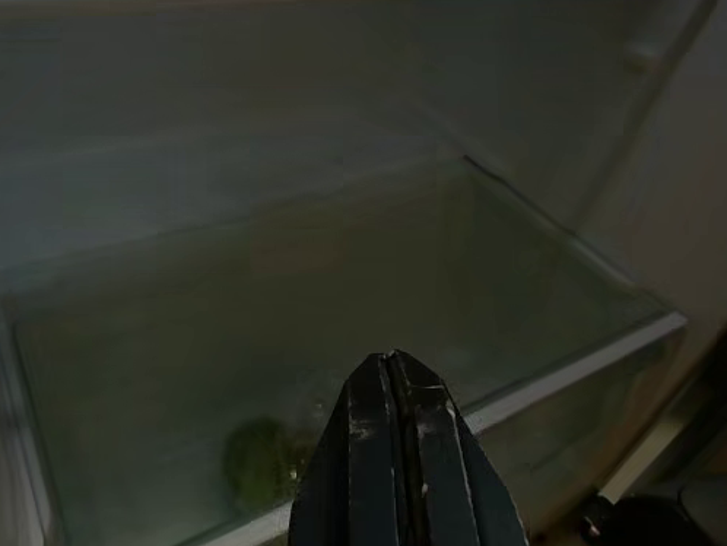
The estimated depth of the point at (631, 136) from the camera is 45.3cm.
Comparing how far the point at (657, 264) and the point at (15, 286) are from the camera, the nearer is the point at (15, 286).
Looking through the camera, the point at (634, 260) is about 48.2cm away.
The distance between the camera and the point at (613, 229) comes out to 49.0cm.
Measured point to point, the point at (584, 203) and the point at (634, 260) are 6.3cm apart.
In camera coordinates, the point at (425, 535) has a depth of 6.7cm.
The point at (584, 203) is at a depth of 50.4cm.
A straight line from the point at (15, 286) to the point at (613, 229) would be 46.5cm long.
